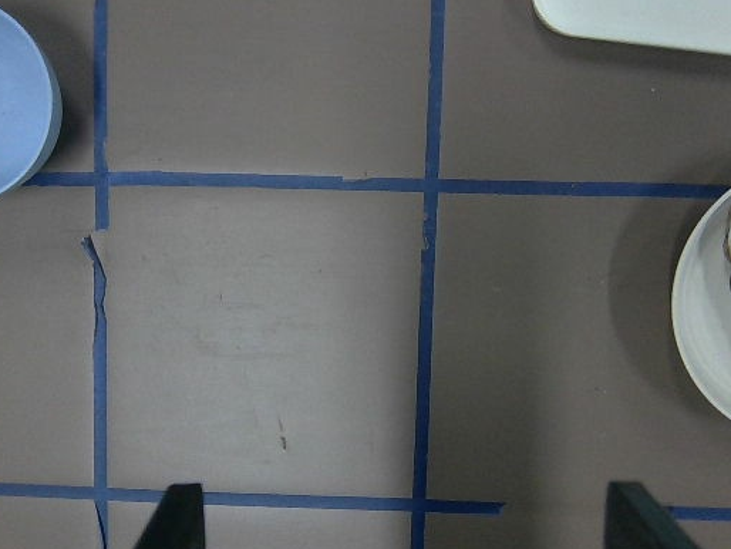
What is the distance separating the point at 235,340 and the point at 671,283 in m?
0.32

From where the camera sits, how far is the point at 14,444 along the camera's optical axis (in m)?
0.49

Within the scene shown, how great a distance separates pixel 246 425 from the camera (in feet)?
1.61

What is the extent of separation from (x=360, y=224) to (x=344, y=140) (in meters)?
0.06

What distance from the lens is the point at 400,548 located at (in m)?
0.50

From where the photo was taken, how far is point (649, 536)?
0.13 m

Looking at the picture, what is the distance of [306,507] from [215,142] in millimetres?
278

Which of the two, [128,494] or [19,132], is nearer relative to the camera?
[19,132]

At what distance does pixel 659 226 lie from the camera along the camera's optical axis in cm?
47.9

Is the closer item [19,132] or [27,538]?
[19,132]

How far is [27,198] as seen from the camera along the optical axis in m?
0.47

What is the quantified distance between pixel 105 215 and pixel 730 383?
467 millimetres

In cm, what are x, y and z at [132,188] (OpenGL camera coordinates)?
(-16.9, 6.3, -47.4)

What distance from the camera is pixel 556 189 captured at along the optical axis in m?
0.48

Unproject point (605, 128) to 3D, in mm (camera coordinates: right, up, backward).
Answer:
(170, 104, -472)

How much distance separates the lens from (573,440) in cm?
49.3

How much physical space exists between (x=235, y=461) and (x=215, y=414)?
0.126 ft

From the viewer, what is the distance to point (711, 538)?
50.1cm

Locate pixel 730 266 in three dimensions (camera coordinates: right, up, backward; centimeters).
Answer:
(25.9, 0.6, -47.5)

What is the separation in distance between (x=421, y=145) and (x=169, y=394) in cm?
26.0
